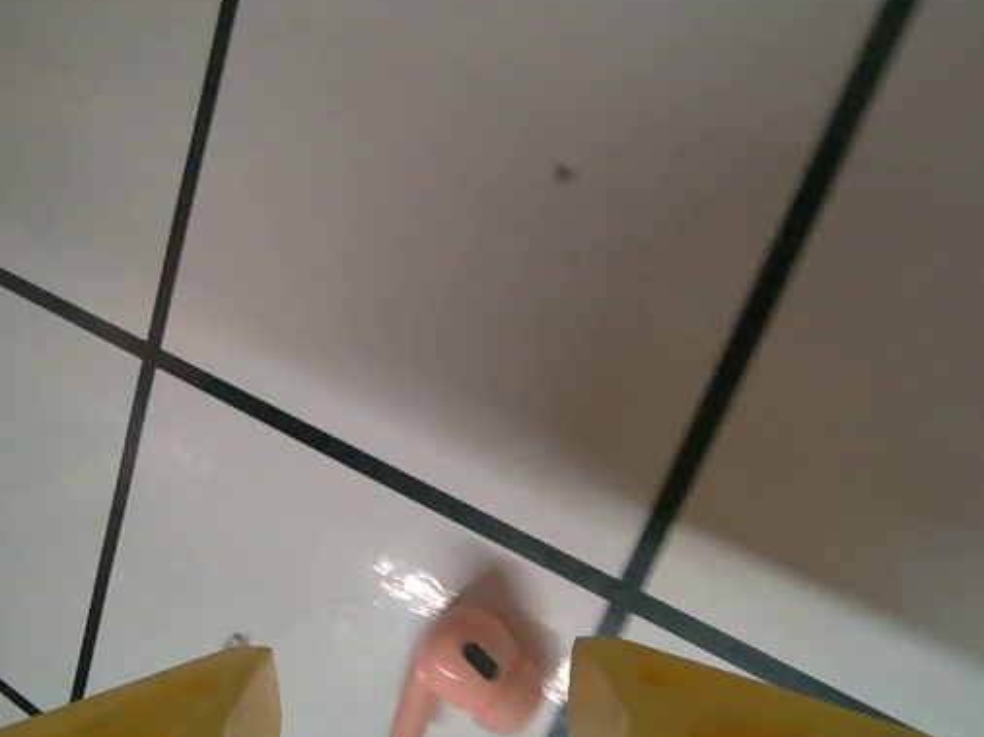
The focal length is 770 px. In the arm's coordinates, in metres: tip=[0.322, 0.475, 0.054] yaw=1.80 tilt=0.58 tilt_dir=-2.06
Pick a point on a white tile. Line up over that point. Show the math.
White tile: at (269, 547)
Spot straight below the gripper: (519, 586)
Offset right in the picture ≈ -0.050 m
Offset up in the picture ≈ 0.001 m
Picture right, in the arm's axes = (cos(yaw), sin(yaw)) = (cos(1.80), sin(1.80)) = (-0.227, 0.974)
Picture up, in the arm's axes = (-sin(yaw), cos(yaw)) = (-0.974, -0.227)
Move = offset right × picture right + offset up × picture up = -0.050 × (-0.227, 0.974) + 0.001 × (-0.974, -0.227) = (0.010, -0.049) m
Goal = tip + move = (0.322, 0.475) + (0.010, -0.049) = (0.332, 0.426) m
Distance to move = √(0.010² + (-0.049)²) = 0.050 m
Lined up already (within 0.02 m)? 0.050 ≥ 0.02, so no
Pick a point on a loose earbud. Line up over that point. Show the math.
Loose earbud: at (467, 679)
Spot straight below the gripper: (519, 586)
Offset right in the picture ≈ -0.005 m
Offset up in the picture ≈ -0.011 m
Picture right, in the arm's axes = (cos(yaw), sin(yaw)) = (cos(1.80), sin(1.80)) = (-0.227, 0.974)
Picture up, in the arm's axes = (-sin(yaw), cos(yaw)) = (-0.974, -0.227)
Move = offset right × picture right + offset up × picture up = -0.005 × (-0.227, 0.974) + (-0.011) × (-0.974, -0.227) = (0.012, -0.002) m
Goal = tip + move = (0.322, 0.475) + (0.012, -0.002) = (0.334, 0.473) m
Distance to move = √(0.012² + (-0.002)²) = 0.012 m
Lined up already (within 0.02 m)? 0.012 < 0.02, so yes
